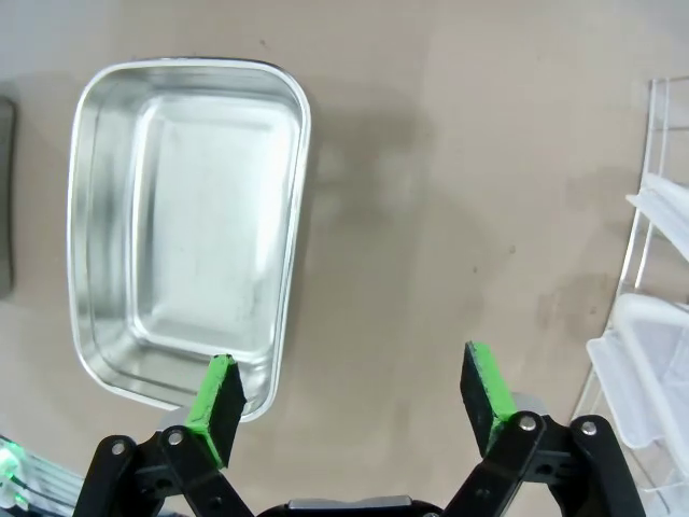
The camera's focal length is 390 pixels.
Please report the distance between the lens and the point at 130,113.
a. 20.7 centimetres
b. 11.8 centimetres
a. 20.7 centimetres
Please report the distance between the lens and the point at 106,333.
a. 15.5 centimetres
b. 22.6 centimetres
b. 22.6 centimetres
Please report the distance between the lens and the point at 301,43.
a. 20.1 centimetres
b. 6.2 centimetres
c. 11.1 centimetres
a. 20.1 centimetres
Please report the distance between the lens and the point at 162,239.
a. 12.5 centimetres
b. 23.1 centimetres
b. 23.1 centimetres
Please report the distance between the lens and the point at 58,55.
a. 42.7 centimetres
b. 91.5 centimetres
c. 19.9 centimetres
c. 19.9 centimetres
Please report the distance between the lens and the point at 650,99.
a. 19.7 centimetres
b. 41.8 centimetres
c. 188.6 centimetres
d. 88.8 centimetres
a. 19.7 centimetres
